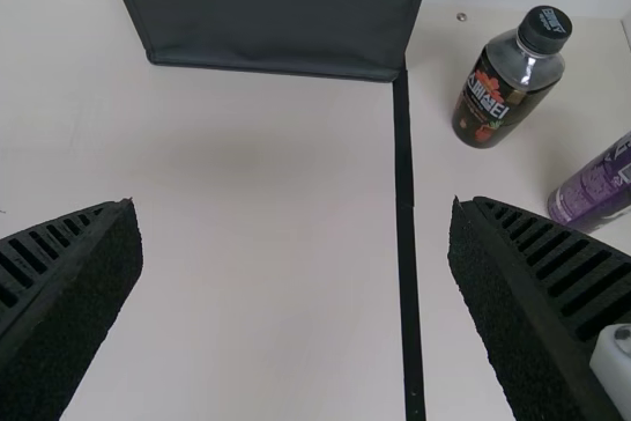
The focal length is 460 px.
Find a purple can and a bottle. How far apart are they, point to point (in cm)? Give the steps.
Purple can: pixel (616, 177), depth ≈ 38.4 cm
Bottle: pixel (511, 78), depth ≈ 40.8 cm
Difference in the image plane ≈ 12.1 cm
Depth difference = 40.8 − 38.4 = 2.4 cm
Straight-line distance = √(difference in the image plane² + depth difference²) = √(12.1² + 2.4²) = 12.3 cm
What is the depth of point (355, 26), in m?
0.469
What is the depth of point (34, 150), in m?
0.471
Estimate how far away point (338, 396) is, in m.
0.393
